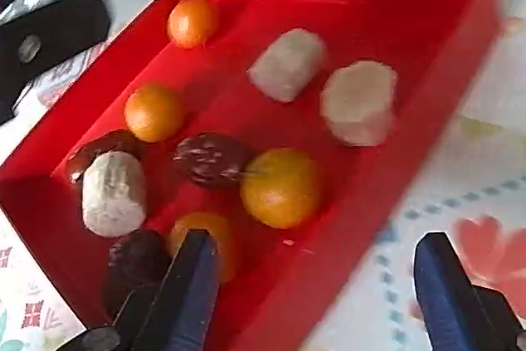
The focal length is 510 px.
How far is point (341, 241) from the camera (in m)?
0.176
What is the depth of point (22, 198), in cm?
29.2
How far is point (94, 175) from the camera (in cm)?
23.7
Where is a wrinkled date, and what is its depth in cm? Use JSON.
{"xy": [217, 161], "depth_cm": 22.6}
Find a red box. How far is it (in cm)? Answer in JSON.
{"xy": [429, 22], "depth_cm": 26.5}
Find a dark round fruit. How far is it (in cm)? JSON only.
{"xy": [138, 258], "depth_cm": 19.9}
